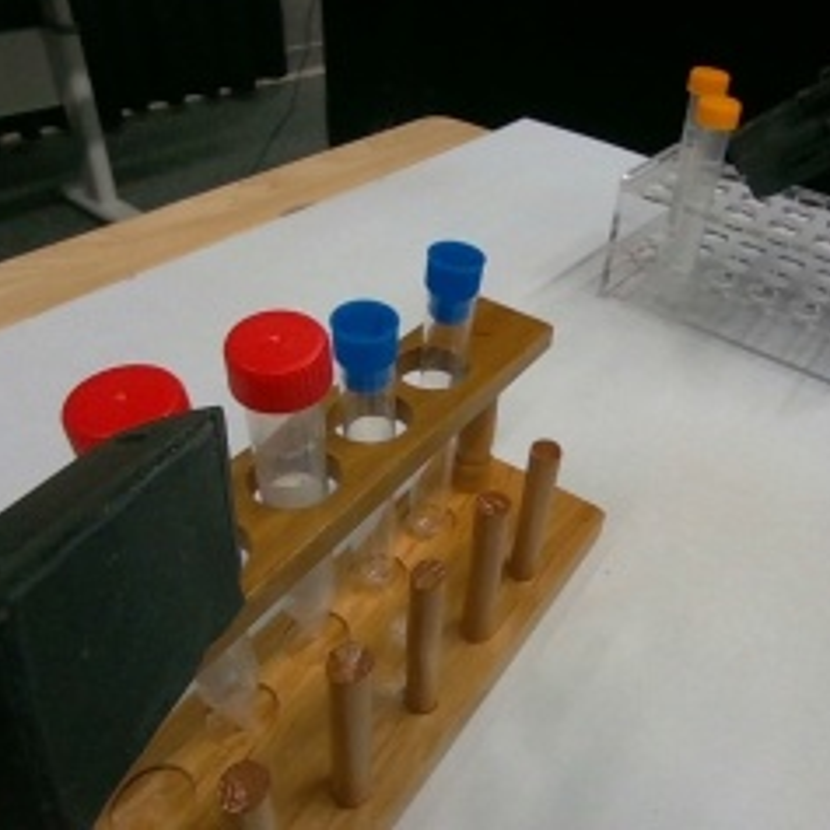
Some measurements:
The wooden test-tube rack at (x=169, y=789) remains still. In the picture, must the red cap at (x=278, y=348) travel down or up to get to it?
down

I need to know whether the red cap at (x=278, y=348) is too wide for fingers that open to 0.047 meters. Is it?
no

